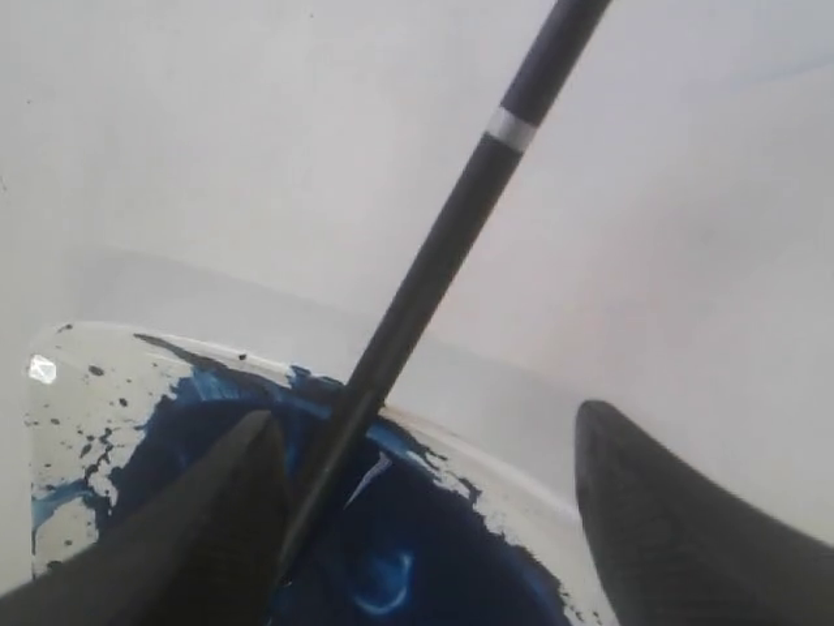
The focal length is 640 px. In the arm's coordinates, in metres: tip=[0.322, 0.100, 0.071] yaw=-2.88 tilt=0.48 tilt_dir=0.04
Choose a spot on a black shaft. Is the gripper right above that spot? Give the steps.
Black shaft: at (568, 26)
Going straight down, the gripper lands at: (526, 354)
Offset right in the picture ≈ 0.003 m
Offset up in the picture ≈ 0.085 m
Picture right, in the arm's axes = (cos(yaw), sin(yaw)) = (cos(-2.88), sin(-2.88)) = (-0.966, -0.259)
Picture up, in the arm's axes = (-sin(yaw), cos(yaw)) = (0.259, -0.966)
Move = offset right × picture right + offset up × picture up = 0.003 × (-0.966, -0.259) + 0.085 × (0.259, -0.966) = (0.019, -0.083) m
New position = tip + move = (0.322, 0.100) + (0.019, -0.083) = (0.341, 0.017) m
Length of the move = √(0.019² + (-0.083)²) = 0.085 m
Lined up (within 0.02 m)? 0.085 ≥ 0.02, so no
